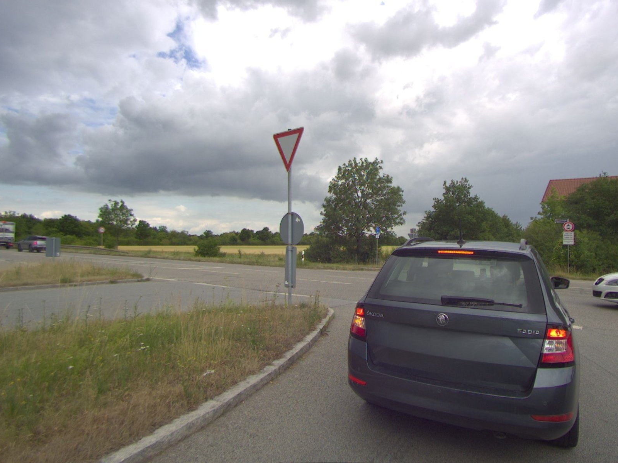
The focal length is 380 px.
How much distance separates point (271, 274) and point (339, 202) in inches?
787

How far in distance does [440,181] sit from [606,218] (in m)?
18.1

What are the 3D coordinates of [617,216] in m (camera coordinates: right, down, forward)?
(22.70, -1.05, 26.56)

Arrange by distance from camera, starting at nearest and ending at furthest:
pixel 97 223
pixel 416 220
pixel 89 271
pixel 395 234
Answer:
pixel 89 271 < pixel 395 234 < pixel 97 223 < pixel 416 220

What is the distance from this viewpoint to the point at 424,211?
1718 inches

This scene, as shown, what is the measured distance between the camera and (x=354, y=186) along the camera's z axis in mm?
32049

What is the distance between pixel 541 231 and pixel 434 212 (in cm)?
1539

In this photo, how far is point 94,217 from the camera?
161 ft

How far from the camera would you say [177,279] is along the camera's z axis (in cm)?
1260

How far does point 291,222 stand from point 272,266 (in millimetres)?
14636

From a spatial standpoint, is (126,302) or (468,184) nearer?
(126,302)

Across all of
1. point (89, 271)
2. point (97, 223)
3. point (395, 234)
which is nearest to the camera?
point (89, 271)

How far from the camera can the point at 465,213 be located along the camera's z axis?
39.9 m

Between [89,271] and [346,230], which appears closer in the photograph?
[89,271]

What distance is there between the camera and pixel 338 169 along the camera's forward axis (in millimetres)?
32764

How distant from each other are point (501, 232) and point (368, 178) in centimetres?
4488

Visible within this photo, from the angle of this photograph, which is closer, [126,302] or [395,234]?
[126,302]

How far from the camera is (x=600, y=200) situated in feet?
87.3

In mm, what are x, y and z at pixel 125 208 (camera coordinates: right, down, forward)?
(-23319, -2783, 50355)

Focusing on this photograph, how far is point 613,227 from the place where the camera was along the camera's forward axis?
87.0ft

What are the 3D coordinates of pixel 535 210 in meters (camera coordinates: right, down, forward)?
(21.52, -1.96, 34.76)

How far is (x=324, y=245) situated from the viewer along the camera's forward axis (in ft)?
108

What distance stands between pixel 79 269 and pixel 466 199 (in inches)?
1532
